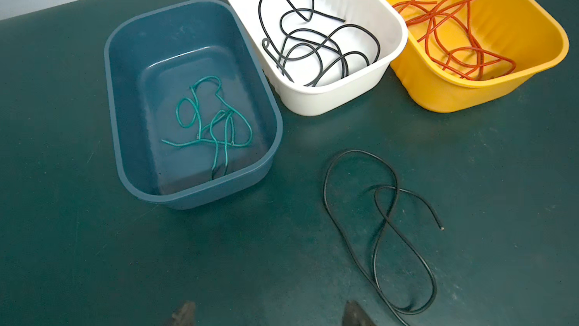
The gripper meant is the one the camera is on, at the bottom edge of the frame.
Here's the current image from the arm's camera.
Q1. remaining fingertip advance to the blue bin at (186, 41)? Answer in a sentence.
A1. Along the gripper's pointing direction, the blue bin at (186, 41) lies ahead of the fingertips by 35 centimeters.

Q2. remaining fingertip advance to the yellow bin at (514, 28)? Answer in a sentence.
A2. Along the gripper's pointing direction, the yellow bin at (514, 28) lies ahead of the fingertips by 30 centimeters.

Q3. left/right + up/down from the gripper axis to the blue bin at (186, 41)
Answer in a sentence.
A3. The sideways and vertical offset from the gripper's axis to the blue bin at (186, 41) is 11 centimeters left and 7 centimeters up.

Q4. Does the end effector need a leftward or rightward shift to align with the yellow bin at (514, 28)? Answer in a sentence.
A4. Relative to the end effector, the yellow bin at (514, 28) falls on the right.

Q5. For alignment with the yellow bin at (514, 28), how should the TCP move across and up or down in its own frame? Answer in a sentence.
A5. To line the gripper up with the yellow bin at (514, 28) in its own frame, it should move 32 centimeters right and 9 centimeters up.

